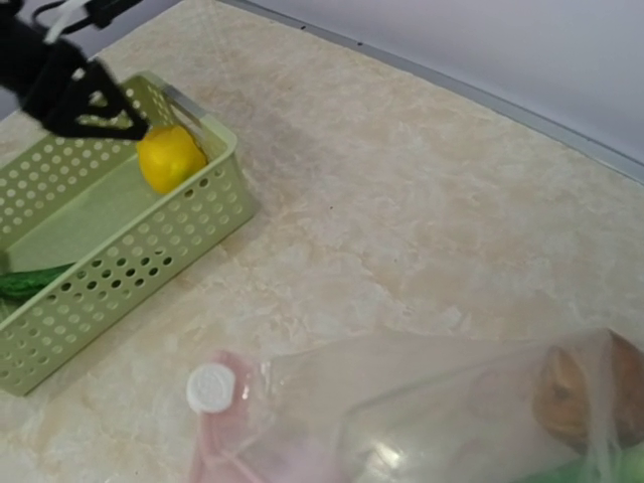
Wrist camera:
Point to the basket, then give the depth in inches.
101,272, 14.8 inches

Along the viewing direction, how far away is the spot at pixel 325,15?
About 25.9 inches.

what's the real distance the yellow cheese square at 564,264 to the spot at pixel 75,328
Not in view.

Where in the image do you see a white round disc, and how far from the camera (in inches)?
208,388, 14.4 inches

